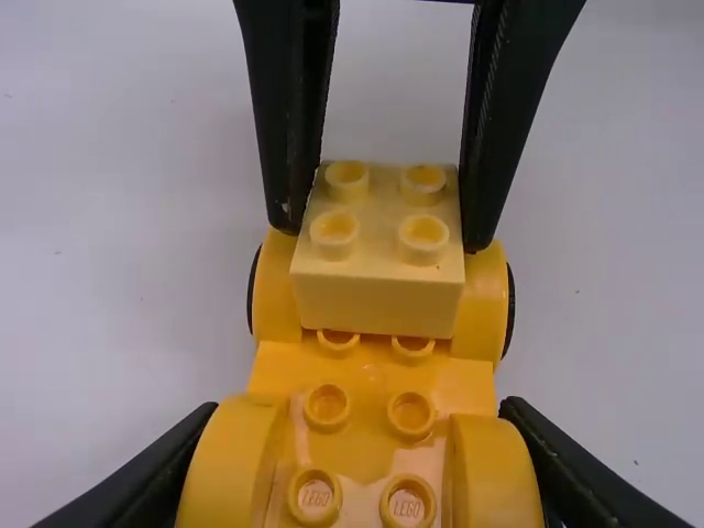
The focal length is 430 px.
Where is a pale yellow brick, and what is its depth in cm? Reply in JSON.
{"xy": [381, 304], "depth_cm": 8.6}
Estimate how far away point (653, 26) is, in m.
0.262
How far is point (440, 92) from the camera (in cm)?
20.5
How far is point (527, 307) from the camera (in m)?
0.126
